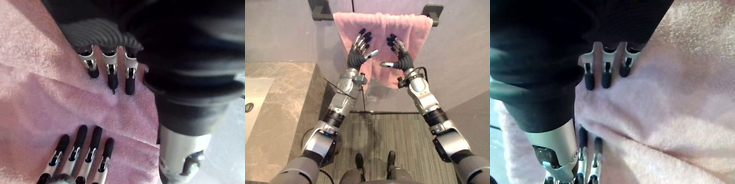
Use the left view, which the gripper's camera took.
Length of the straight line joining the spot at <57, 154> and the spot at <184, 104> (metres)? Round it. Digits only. 0.16
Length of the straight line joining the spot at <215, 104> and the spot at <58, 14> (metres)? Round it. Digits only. 0.09
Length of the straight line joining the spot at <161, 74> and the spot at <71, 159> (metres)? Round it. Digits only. 0.15
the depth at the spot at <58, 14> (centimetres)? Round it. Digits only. 6
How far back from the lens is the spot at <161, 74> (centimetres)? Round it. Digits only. 6
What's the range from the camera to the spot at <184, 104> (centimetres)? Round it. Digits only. 6
